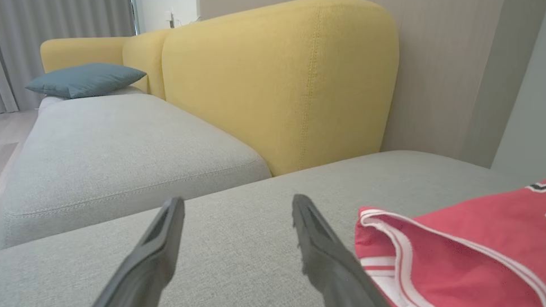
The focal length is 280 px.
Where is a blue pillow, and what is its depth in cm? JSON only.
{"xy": [90, 80], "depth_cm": 140.0}
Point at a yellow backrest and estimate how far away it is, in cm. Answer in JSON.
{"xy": [280, 70], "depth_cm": 61.3}
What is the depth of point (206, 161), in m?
0.597
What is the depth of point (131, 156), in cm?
58.6
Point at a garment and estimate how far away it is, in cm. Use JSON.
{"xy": [482, 267], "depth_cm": 19.2}
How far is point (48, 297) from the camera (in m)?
0.233
